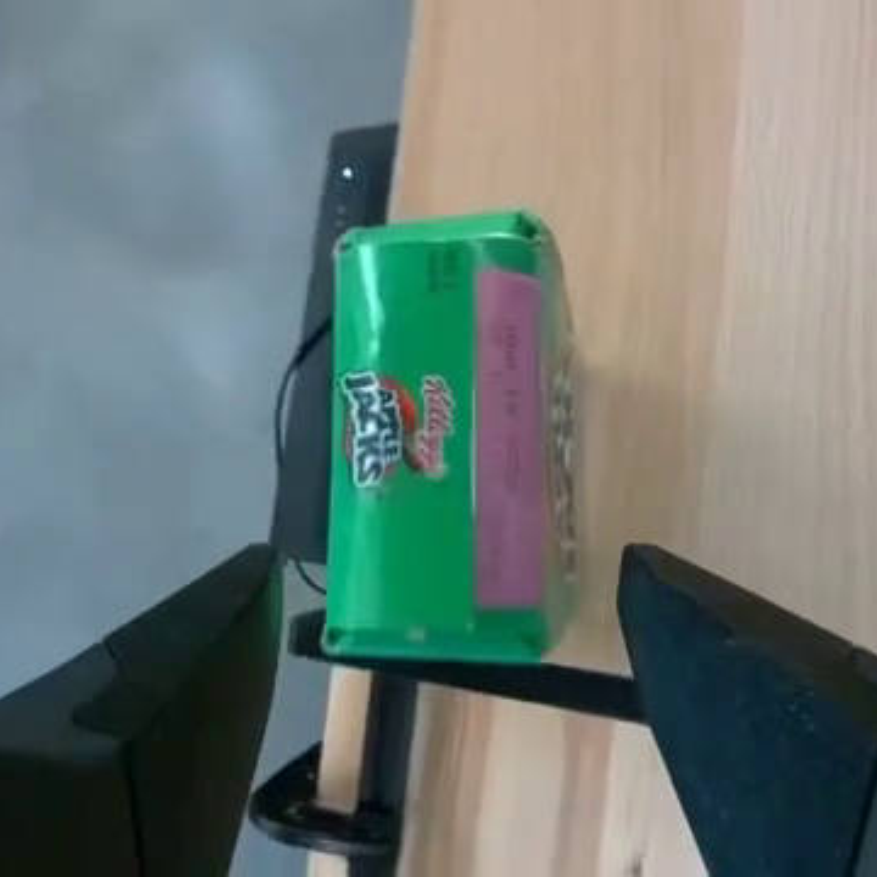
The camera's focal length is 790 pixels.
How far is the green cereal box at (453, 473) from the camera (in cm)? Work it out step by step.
Physical size ≈ 7.2 cm
Endpoints: (448, 658), (460, 217)
Size in pixels = √((460 - 448)² + (658 - 217)²) = 441 px
Distance = focal length · physical size / size in pixels = 790 · 7.2 / 441 = 12.9 cm
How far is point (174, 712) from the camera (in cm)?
6.6
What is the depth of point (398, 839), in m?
0.39
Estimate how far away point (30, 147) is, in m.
1.61
